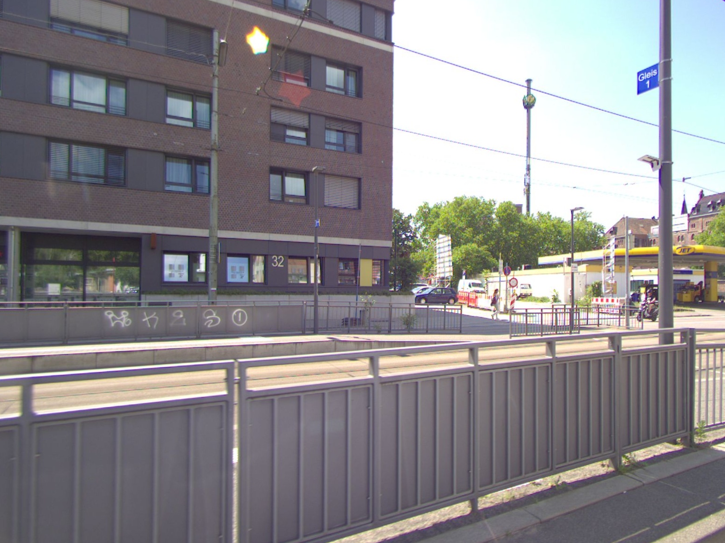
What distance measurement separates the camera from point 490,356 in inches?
396

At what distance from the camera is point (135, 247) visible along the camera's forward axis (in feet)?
72.4

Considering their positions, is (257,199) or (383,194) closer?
(257,199)

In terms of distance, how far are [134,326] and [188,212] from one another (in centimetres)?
1061

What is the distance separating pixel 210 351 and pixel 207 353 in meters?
0.09

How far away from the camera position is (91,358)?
30.0 ft

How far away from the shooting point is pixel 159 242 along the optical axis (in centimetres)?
2072

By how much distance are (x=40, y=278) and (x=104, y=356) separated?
1438 cm

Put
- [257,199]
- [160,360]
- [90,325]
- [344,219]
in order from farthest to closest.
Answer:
[344,219]
[257,199]
[90,325]
[160,360]

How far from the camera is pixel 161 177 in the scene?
828 inches

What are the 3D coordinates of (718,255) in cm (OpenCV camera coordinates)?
(3837, -166, 4790)

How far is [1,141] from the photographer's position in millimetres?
18392

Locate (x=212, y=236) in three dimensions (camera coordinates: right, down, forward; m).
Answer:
(-5.87, -1.31, 18.45)

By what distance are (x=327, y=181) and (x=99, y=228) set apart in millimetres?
10621

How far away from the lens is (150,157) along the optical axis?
20687 mm

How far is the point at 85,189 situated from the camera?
1945cm

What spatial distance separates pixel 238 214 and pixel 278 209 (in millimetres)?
1975

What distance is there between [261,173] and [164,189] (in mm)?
4375

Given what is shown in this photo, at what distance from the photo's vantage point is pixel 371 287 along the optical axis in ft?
79.0

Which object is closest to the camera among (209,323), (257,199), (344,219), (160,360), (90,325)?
(160,360)

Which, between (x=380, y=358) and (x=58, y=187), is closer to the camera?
(x=380, y=358)

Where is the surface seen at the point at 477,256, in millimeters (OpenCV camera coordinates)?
(18863, -2381, 74279)
